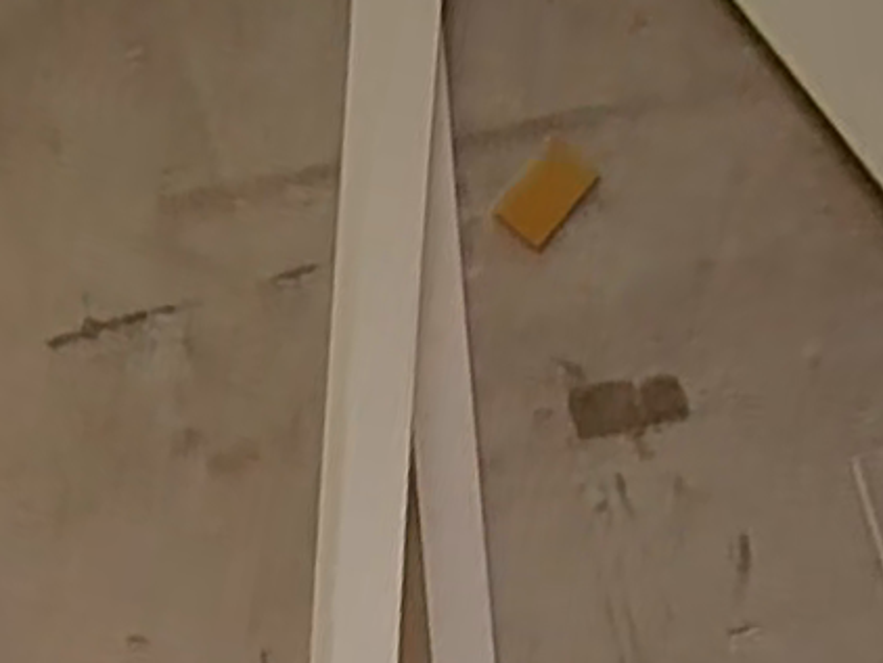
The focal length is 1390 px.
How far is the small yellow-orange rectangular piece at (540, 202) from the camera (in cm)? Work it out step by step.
Opposite edges: (581, 154), (511, 233)
Physical size: about 4.4 cm
Size in pixels = sqrt((581 - 511)^2 + (233 - 154)^2) = 106 px
Depth = focal length * physical size / size in pixels = 1390 * 4.4 / 106 = 57.7 cm
